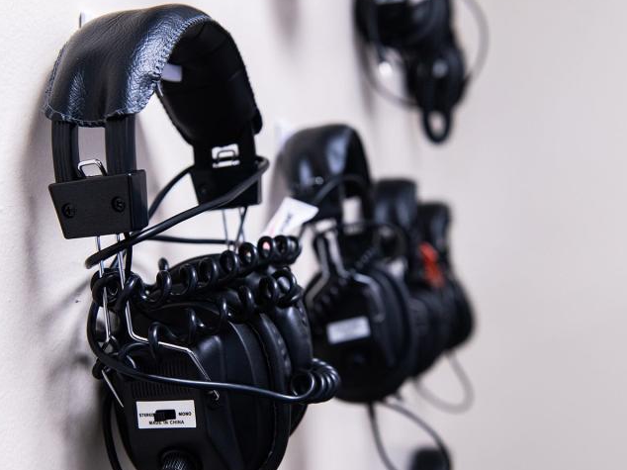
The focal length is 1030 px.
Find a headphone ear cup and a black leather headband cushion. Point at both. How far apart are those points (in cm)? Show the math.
Headphone ear cup: at (276, 409), depth ≈ 46.0 cm
Black leather headband cushion: at (139, 64), depth ≈ 41.9 cm
Gap in the image plane ≈ 15.7 cm
Depth gap = 46.0 - 41.9 = 4.1 cm
Total distance = sqrt(gap in the image plane^2 + depth gap^2) = sqrt(15.7^2 + 4.1^2) = 16.2 cm
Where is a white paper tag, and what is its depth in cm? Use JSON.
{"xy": [165, 414], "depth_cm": 44.3}
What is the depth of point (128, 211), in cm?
41.9
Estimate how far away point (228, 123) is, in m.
0.52
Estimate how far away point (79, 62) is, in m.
0.43
